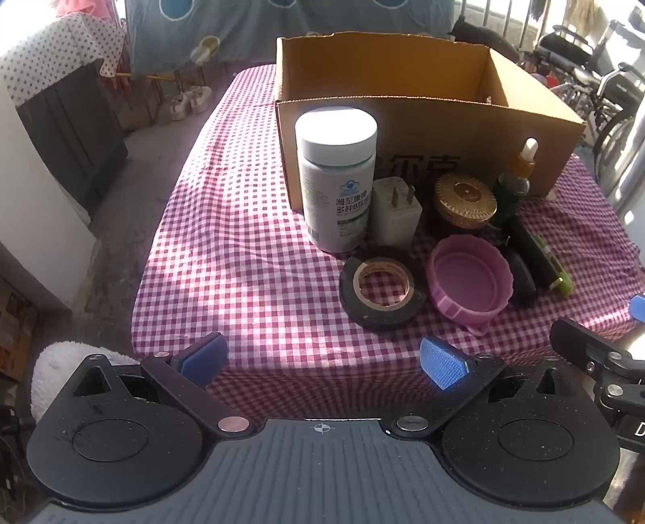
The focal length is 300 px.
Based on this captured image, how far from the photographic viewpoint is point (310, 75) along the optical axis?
333 mm

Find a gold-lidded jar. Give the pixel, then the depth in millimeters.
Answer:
(464, 202), 213 millimeters

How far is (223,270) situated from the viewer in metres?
0.23

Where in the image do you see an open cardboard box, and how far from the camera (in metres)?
[476,137], 0.210 metres

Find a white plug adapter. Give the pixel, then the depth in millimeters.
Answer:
[397, 214], 204 millimeters

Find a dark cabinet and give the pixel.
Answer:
(73, 129)

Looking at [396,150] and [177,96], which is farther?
[177,96]

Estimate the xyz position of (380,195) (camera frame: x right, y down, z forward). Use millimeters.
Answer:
(41, -51, 213)

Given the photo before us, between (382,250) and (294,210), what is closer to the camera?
(382,250)

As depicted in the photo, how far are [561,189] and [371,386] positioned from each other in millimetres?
337

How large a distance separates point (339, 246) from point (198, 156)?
0.21 meters

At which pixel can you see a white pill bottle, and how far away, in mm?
[337,181], 178 mm

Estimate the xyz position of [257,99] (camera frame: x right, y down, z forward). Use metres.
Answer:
(-0.100, -0.251, 0.399)

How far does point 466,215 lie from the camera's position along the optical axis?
0.680 ft

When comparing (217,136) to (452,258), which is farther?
(217,136)

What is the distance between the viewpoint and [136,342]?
199mm

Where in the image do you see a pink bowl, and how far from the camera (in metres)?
[470, 282], 0.216 metres

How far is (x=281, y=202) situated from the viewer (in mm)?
272

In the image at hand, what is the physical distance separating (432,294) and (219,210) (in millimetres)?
200

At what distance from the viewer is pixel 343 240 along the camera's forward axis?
0.23m

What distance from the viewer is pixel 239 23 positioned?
1078 millimetres

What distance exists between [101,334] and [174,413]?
83.5cm

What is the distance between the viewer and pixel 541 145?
0.21m
